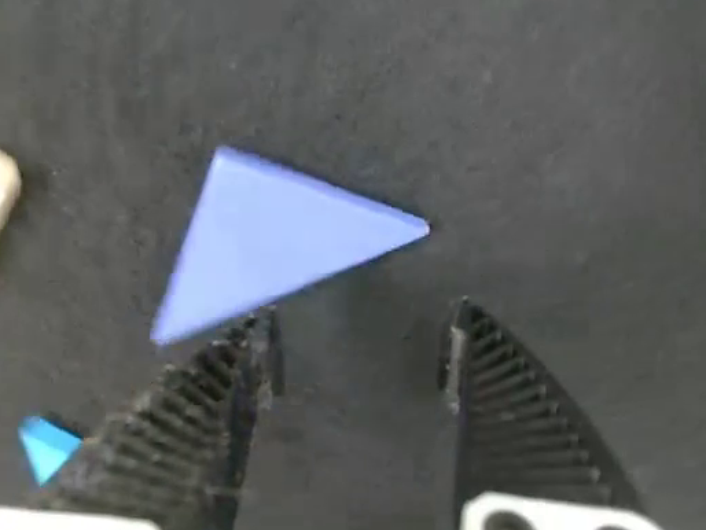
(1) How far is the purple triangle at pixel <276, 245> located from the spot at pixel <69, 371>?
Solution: 2.4 inches.
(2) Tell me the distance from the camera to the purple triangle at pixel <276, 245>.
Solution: 5.6 inches.
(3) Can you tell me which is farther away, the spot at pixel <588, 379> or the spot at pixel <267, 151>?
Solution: The spot at pixel <588, 379>.
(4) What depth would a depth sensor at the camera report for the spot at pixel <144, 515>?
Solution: 3.2 inches.
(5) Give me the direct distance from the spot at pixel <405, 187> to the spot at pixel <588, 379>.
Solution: 2.9 inches.
